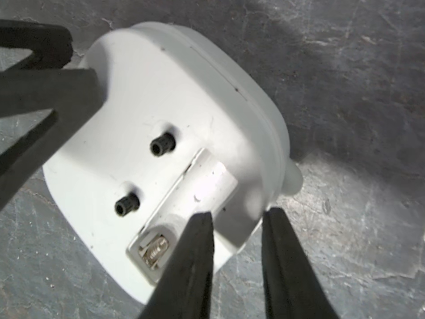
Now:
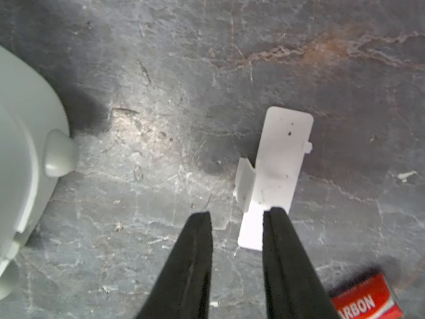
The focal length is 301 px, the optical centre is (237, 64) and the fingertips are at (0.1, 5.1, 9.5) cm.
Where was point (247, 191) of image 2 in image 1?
out of view
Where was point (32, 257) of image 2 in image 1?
[226, 270]
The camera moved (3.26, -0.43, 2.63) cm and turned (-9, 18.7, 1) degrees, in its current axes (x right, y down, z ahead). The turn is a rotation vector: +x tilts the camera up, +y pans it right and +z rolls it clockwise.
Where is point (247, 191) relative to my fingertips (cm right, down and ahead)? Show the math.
In image 1: out of view, so can't triangulate
Depth ≈ 11.4 cm
Right of the camera ≈ 0.4 cm
Down from the camera ≈ 4.5 cm
Offset = (right, down, depth) − fingertips = (0.4, 4.5, 11.4) − (0.1, 5.1, 9.5) = (0.3, -0.6, 1.9) cm
Would the fingertips close on that exact spot? no
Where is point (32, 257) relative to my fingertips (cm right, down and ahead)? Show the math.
In image 1: (226, 270)
Lens distortion: small
With the camera's turn undone = (226, 270) rotated by (9, -18.7, -1) degrees = (132, 218)
Parallax in x = 132 − 32 = 100 px
Pixels from centre = 132 − 237 = -105 px
Depth = (focal length × move right − pixels from centre × move ahead) / parallax = (301 × 3.26 − (-105) × 2.63) / 100 = (981.26 − (-276.15)) / 100 = 1257.41 / 100 = 12.6 cm
Right of the camera ≈ -8.6 cm
Down from the camera ≈ 7.6 cm
Offset = (right, down, depth) − fingertips = (-8.6, 7.6, 12.6) − (0.1, 5.1, 9.5) = (-8.7, 2.5, 3.1) cm
Would the fingertips close on that exact spot? no
